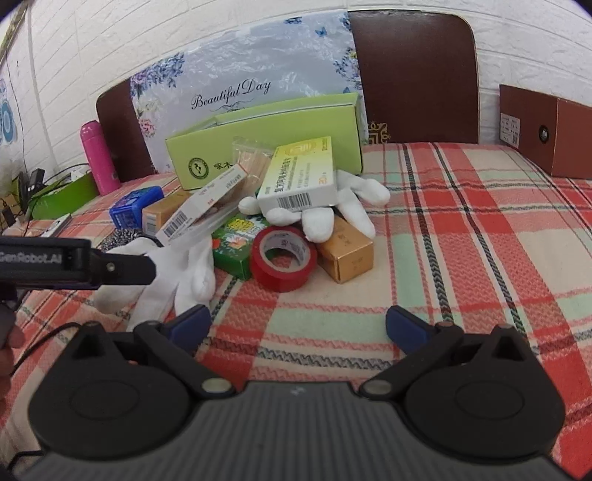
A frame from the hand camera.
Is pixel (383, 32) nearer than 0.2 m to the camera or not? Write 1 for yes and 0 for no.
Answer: 0
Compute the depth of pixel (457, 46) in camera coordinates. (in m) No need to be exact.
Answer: That's 0.31 m.
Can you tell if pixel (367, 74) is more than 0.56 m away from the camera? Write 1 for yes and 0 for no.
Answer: 0
